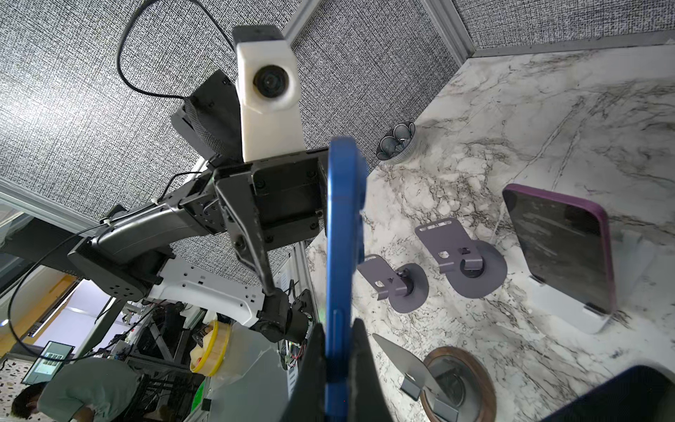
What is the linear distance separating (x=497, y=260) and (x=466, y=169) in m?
0.185

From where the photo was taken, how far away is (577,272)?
0.721 ft

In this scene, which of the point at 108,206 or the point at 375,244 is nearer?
the point at 375,244

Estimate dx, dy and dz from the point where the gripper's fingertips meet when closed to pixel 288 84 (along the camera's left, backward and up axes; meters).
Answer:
(0.024, -0.058, 0.121)

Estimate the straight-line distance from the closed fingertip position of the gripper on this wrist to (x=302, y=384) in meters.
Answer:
0.030

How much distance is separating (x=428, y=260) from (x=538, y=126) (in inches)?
11.02

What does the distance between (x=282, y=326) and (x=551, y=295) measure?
0.449 m

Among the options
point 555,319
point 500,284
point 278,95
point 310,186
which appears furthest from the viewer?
point 500,284

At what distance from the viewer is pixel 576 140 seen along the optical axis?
0.343m

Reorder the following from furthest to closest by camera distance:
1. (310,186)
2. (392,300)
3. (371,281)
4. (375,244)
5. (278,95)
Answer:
(375,244)
(392,300)
(371,281)
(310,186)
(278,95)

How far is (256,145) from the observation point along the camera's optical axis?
176 millimetres

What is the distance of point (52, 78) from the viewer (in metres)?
0.526

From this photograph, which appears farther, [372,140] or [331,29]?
[372,140]

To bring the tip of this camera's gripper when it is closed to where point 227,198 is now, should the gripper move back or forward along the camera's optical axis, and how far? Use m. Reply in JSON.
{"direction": "forward", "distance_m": 0.062}

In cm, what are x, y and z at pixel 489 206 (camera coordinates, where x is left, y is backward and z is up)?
(-26.9, -39.2, -0.6)

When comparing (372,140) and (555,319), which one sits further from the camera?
(372,140)

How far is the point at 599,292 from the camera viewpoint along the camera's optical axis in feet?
0.701

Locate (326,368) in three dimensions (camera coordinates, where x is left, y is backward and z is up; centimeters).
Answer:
(0.0, -7.4, -4.9)

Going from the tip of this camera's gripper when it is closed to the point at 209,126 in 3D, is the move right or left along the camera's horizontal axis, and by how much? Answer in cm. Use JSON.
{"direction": "left", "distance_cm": 10.9}

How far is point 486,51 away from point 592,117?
35.6 centimetres

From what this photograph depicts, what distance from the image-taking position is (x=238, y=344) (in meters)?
0.794

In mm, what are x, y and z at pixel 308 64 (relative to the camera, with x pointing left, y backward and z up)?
(50, -628, 344)

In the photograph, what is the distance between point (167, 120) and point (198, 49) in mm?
183

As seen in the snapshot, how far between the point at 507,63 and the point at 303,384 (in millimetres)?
695

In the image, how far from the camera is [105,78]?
54.6 centimetres

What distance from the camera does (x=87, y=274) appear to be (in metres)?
0.351

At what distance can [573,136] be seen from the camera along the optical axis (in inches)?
13.73
